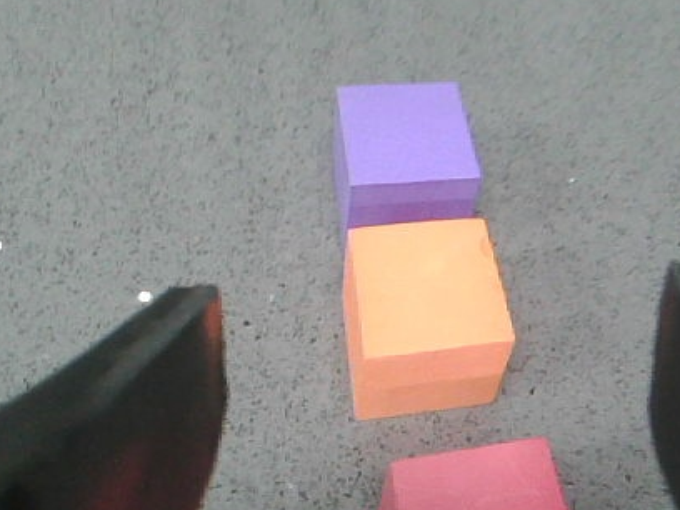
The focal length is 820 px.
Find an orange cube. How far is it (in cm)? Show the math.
Pixel: (429, 327)
Endpoints: (418, 222), (438, 408)
Apparent size = sqrt((438 - 418)^2 + (408 - 222)^2) = 187 px
True size: about 8.0 cm
Depth = focal length * true size / apparent size = 820 * 8.0 / 187 = 35.1 cm
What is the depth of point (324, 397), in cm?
35.7
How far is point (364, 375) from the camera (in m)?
0.321
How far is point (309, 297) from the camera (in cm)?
38.8
